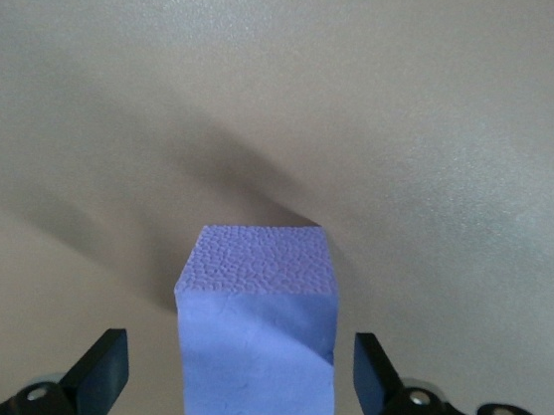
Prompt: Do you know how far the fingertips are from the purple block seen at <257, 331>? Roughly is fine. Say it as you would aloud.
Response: one inch

